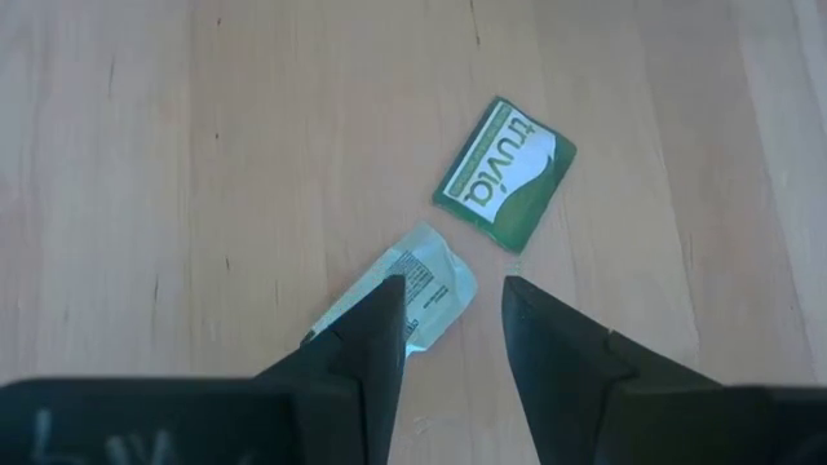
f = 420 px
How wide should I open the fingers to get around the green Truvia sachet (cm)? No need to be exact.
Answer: I'd estimate 4 cm.
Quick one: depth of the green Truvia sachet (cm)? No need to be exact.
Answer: 16 cm from the camera.
